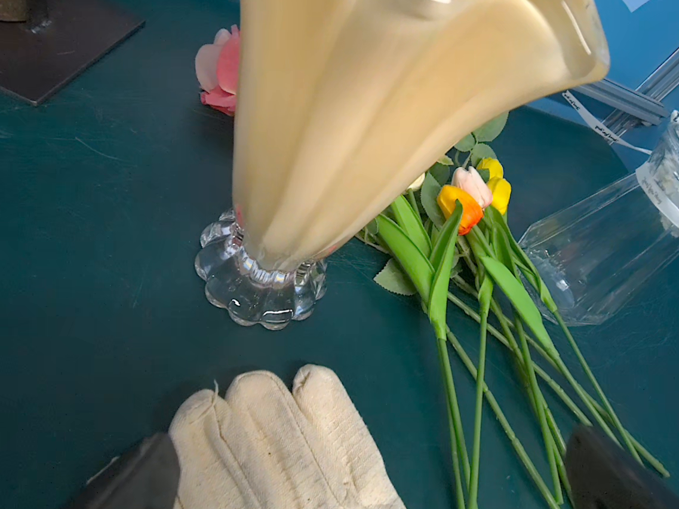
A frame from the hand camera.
1. Camera-to-glove range, in millimeters?
~207 mm
2. Please estimate the fingertips' distance from the metal base plate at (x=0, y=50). Use millimeters.
~341 mm
3. How far is the glove laterally from where the fingertips are, in millimeters?
left 47 mm
4. tell me up or down in the wrist image to point at the glove
down
